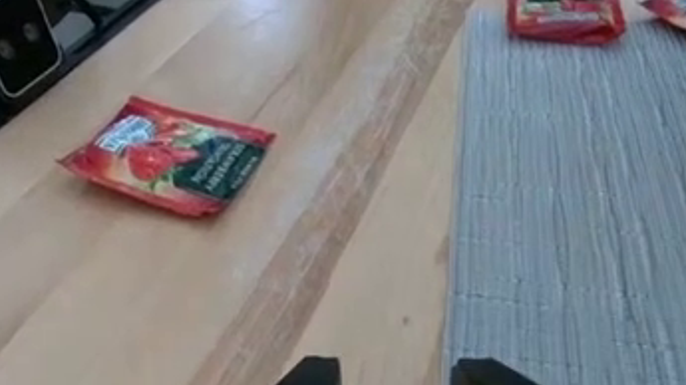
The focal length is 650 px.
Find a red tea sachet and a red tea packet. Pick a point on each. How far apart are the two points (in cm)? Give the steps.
Red tea sachet: pixel (553, 12), depth ≈ 36.9 cm
Red tea packet: pixel (173, 157), depth ≈ 27.9 cm
Gap in the image plane ≈ 21.8 cm
Depth gap = 36.9 - 27.9 = 9.0 cm
Straight-line distance = √(gap in the image plane² + depth gap²) = √(21.8² + 9.0²) = 23.6 cm
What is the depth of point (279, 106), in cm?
32.2
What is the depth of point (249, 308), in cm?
23.4
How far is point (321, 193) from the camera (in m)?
0.28
